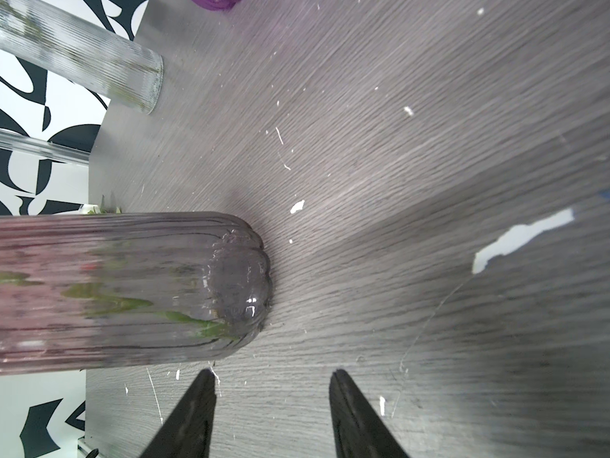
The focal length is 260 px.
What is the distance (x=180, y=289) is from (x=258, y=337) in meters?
0.071

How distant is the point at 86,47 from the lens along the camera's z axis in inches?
12.46

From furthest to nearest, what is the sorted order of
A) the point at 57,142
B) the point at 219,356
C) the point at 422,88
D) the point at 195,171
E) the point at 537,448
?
the point at 57,142 > the point at 195,171 > the point at 219,356 > the point at 422,88 > the point at 537,448

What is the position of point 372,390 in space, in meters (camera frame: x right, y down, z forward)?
(0.033, 0.076, 0.135)

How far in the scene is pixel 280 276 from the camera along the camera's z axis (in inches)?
7.15

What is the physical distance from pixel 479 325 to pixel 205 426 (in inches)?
4.17

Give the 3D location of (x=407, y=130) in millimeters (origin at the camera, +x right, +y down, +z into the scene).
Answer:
(48, -45, 133)

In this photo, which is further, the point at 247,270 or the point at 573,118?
the point at 247,270

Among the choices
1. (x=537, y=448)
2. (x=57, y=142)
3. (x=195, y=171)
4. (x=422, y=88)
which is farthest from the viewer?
(x=57, y=142)

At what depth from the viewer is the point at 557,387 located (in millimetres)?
96

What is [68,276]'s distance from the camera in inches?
4.95

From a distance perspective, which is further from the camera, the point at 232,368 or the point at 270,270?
the point at 232,368

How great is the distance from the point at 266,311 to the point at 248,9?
23.8cm

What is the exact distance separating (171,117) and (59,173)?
683 millimetres

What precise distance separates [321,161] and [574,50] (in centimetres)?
10.6

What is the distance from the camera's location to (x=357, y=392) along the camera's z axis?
8.0 centimetres

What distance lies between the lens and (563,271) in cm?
9.7

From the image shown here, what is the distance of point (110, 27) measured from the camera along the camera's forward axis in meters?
0.494

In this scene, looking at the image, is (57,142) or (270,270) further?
(57,142)

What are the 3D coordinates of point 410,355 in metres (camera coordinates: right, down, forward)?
(0.048, 0.054, 0.125)

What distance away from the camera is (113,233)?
141 mm

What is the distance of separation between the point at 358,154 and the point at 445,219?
0.055m

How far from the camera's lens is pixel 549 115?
0.336 feet
